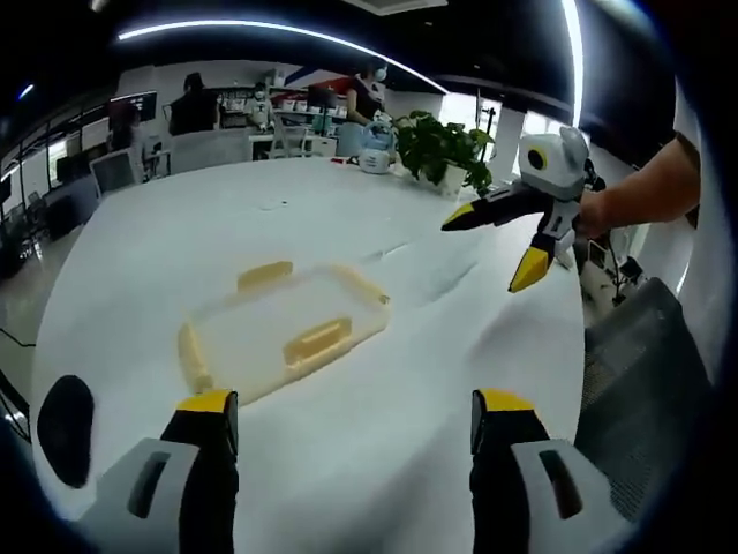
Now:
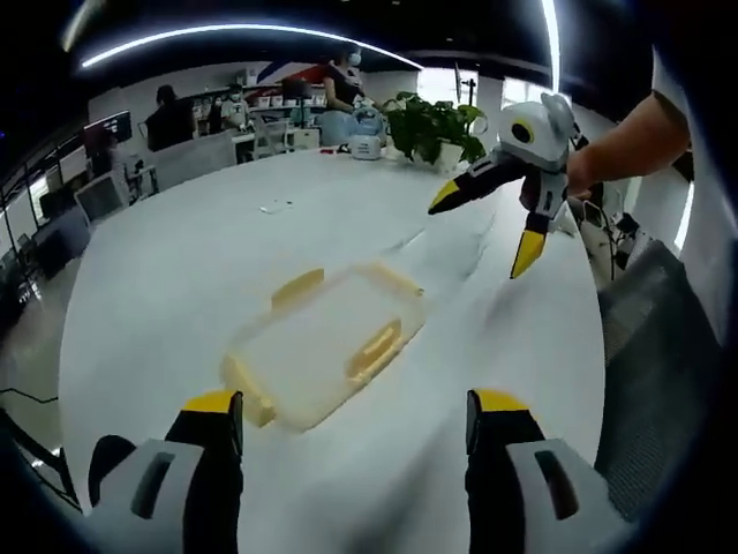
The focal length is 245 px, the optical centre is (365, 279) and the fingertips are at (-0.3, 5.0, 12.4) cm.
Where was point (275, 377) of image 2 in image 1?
[222, 352]
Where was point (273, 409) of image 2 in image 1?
[211, 378]
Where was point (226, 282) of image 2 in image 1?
[205, 263]
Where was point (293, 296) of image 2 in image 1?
[259, 282]
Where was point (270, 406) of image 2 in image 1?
[208, 375]
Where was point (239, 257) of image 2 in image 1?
[223, 244]
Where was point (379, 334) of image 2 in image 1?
[323, 327]
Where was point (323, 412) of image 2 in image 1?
[257, 392]
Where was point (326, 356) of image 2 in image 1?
[275, 342]
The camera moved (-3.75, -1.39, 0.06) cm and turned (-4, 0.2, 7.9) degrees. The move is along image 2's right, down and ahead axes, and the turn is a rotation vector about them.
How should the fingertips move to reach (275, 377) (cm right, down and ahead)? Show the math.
Match in image 1: (222, 352)
Lens distortion: too large to triangulate
Depth ≈ 17.6 cm
Right of the camera ≈ -7.2 cm
Down from the camera ≈ 7.9 cm
Offset = (right, down, depth) - fingertips = (-7.2, 7.9, 17.6) - (-0.3, 5.0, 12.4) = (-6.9, 2.9, 5.2) cm
Between the fingers? no
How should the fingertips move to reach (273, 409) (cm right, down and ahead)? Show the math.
Match in image 1: (211, 378)
Lens distortion: too large to triangulate
Depth ≈ 14.3 cm
Right of the camera ≈ -6.3 cm
Down from the camera ≈ 8.9 cm
Offset = (right, down, depth) - fingertips = (-6.3, 8.9, 14.3) - (-0.3, 5.0, 12.4) = (-6.0, 3.9, 1.9) cm
Between the fingers? no
